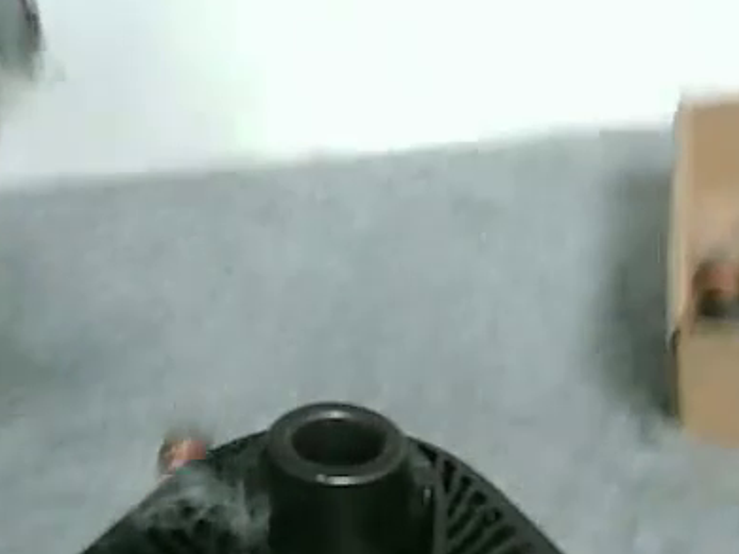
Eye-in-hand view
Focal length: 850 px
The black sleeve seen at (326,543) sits 10.9cm from the camera.
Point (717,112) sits 36.3cm from the camera.
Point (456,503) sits 11.1cm from the camera.
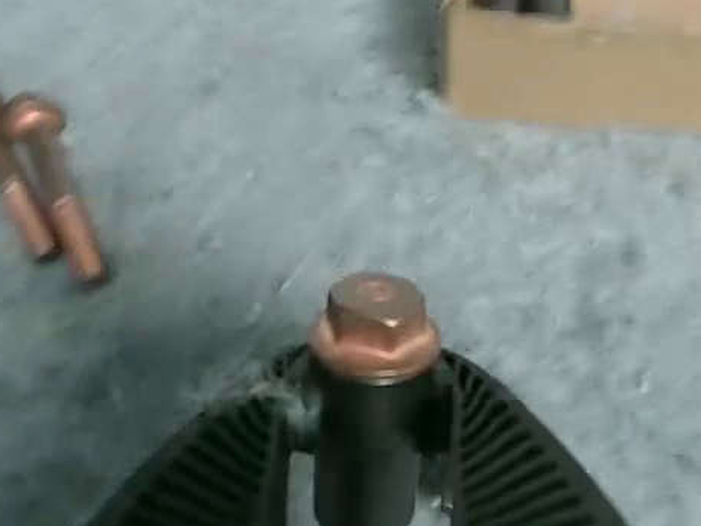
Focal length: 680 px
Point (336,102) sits 26.2cm from the camera.
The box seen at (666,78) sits 21.6cm from the camera.
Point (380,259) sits 22.6cm from the camera.
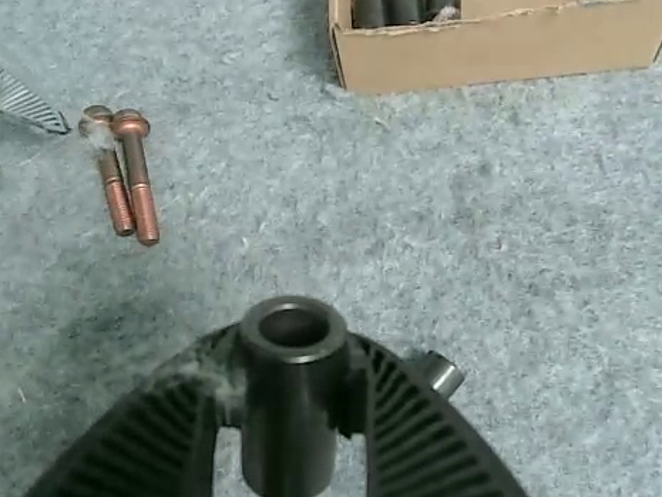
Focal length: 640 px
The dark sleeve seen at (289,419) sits 11.3cm from the camera.
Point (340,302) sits 28.1cm from the camera.
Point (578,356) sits 25.9cm from the camera.
